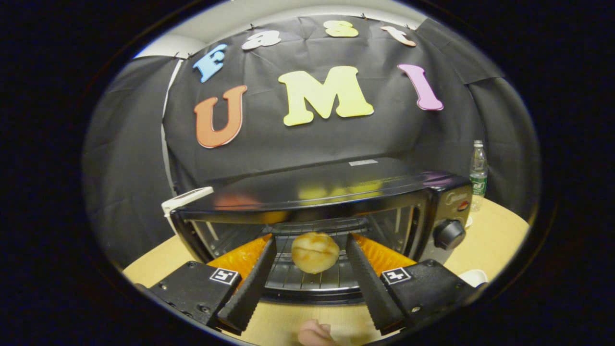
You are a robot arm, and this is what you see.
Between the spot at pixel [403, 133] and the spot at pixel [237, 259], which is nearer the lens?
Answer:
spot at pixel [237, 259]
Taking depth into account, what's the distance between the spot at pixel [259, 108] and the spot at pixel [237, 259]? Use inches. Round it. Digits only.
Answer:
24
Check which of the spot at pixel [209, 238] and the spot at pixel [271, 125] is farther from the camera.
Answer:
spot at pixel [271, 125]
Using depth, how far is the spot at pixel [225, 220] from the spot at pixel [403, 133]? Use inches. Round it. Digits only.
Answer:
25
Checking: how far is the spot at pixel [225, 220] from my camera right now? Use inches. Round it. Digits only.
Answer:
5
